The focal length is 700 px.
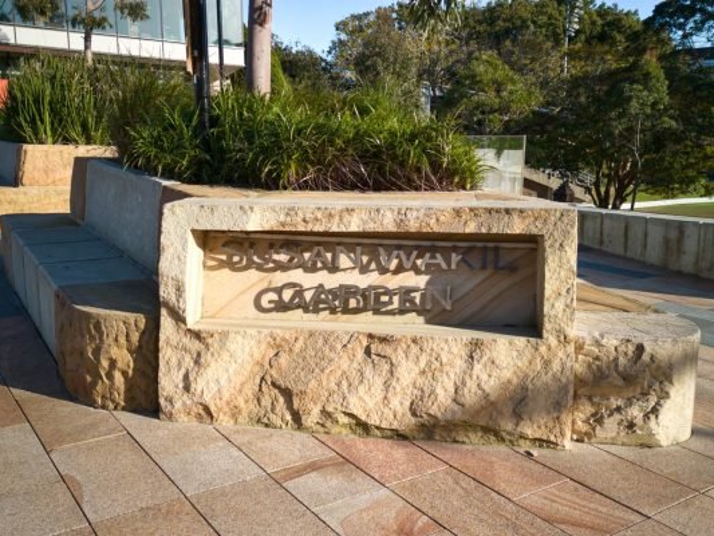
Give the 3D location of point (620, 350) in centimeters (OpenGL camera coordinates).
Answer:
(140, -44, -369)

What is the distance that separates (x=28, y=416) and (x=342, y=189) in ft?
8.15

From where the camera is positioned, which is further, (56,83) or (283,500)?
(56,83)

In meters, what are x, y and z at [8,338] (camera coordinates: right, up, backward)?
(-2.61, -0.53, -5.30)

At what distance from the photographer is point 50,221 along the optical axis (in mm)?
7304

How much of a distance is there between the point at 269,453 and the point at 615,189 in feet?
96.0

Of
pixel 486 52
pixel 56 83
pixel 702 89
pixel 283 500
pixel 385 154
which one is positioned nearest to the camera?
pixel 283 500

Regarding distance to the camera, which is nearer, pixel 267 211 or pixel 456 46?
pixel 267 211

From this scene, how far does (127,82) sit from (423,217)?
4.70 meters

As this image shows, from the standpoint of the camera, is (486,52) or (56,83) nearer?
(56,83)

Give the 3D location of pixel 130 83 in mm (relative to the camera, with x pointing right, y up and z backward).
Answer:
(-2221, 1808, -6910)

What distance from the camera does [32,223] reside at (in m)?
7.12

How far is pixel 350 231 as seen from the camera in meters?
3.76

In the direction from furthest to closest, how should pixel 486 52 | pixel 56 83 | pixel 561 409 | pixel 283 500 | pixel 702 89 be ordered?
pixel 486 52 > pixel 702 89 > pixel 56 83 > pixel 561 409 > pixel 283 500

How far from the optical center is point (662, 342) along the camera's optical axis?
3.67m

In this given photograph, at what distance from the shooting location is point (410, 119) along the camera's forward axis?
580 cm

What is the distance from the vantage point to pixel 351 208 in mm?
3716

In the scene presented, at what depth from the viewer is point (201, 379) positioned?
3.84m

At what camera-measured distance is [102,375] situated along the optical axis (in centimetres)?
398

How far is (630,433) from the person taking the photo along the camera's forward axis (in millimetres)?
3760

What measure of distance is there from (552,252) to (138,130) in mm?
3750

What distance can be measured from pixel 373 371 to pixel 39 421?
1867mm

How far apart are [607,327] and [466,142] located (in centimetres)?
239
